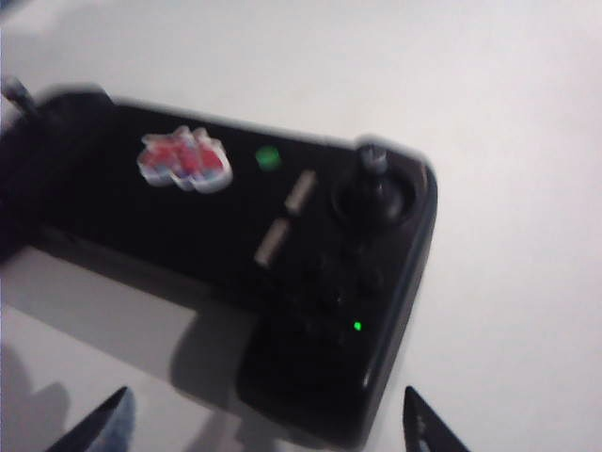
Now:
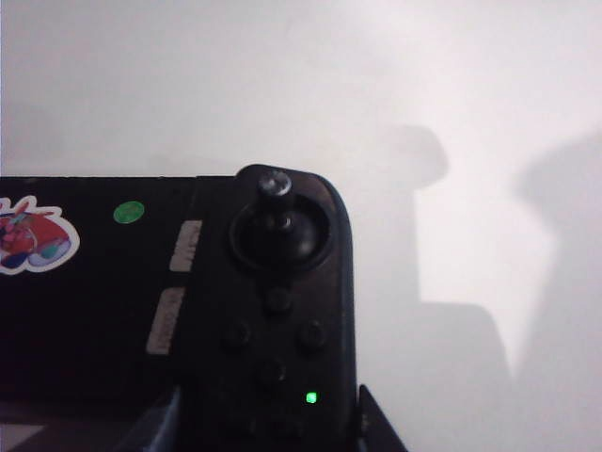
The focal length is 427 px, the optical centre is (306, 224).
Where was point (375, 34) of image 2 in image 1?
[552, 22]
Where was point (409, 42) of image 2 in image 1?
[587, 32]
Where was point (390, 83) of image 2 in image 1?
[562, 67]
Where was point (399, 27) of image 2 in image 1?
[577, 18]
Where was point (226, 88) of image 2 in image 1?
[401, 62]
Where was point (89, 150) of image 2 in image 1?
[285, 102]
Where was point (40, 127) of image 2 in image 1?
[249, 82]
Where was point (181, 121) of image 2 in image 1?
[359, 86]
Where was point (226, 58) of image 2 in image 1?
[404, 37]
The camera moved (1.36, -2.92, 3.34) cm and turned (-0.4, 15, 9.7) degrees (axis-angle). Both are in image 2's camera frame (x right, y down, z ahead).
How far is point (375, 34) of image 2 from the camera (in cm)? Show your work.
In image 1: (552, 22)
Lens distortion: small
With the camera's turn undone = (552, 22) rotated by (0.4, -15, -9.7) degrees = (388, 11)
Disparity in y = 11 − 34 = -23 px
Pixels from centre = 11 − 224 = -213 px
Depth = (focal length × move down − pixels from centre × move ahead) / disparity = (427 × (-2.92) − (-213) × 3.34) / (-23) = (-1246.84 − (-711.42)) / (-23) = -535.42 / (-23) = 23.3 cm
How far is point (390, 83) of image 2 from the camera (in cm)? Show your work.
In image 1: (562, 67)
Lens distortion: small
With the camera's turn undone = (562, 67) rotated by (0.4, -15, -9.7) degrees = (403, 52)
Disparity in y = 52 − 83 = -31 px
Pixels from centre = 52 − 224 = -172 px
Depth = (focal length × move down − pixels from centre × move ahead) / disparity = (427 × (-2.92) − (-172) × 3.34) / (-31) = (-1246.84 − (-574.48)) / (-31) = -672.36 / (-31) = 21.7 cm
